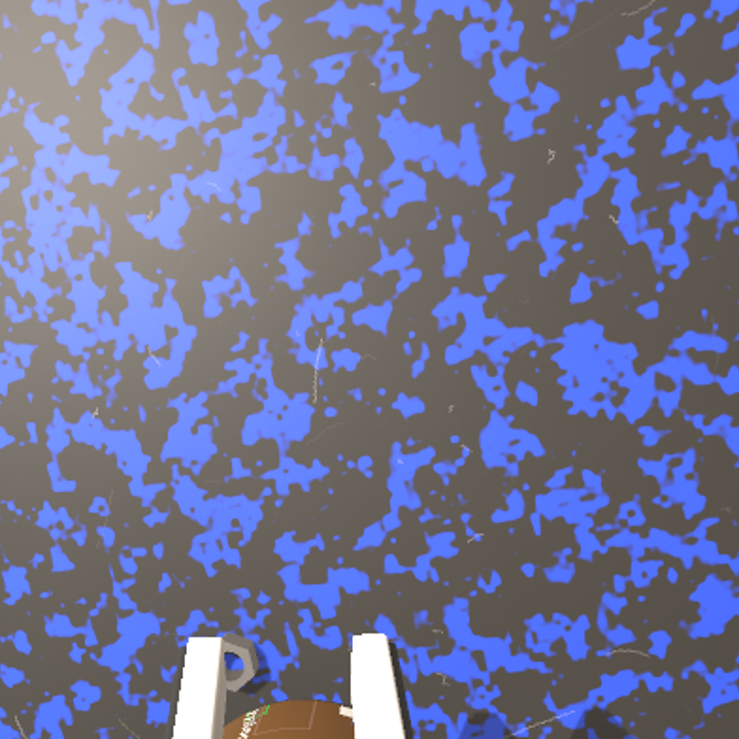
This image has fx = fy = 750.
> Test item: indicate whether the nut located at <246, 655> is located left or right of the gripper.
It's left for the nut located at <246, 655>.
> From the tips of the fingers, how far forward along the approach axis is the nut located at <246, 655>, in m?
0.061 meters forward.
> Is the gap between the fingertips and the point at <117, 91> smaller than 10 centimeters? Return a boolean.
False
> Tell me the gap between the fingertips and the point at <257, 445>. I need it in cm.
8.7 centimeters in a straight line.
